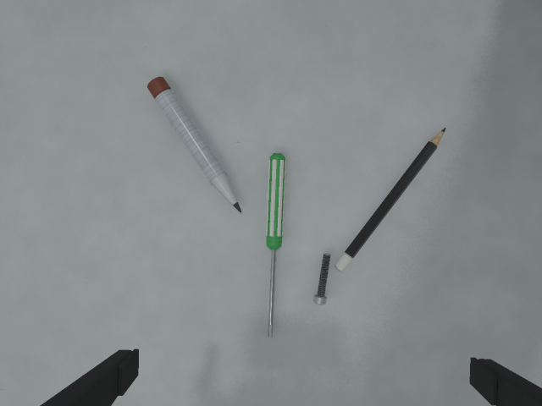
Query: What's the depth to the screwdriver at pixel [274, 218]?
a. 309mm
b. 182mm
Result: a
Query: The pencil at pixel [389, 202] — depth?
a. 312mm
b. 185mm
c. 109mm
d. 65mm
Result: a
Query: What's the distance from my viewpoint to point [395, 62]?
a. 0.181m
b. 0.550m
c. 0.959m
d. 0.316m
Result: d
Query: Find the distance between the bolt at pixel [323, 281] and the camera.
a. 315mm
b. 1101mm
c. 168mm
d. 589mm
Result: a
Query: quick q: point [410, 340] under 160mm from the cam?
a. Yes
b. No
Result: b
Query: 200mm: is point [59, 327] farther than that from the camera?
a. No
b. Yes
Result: b
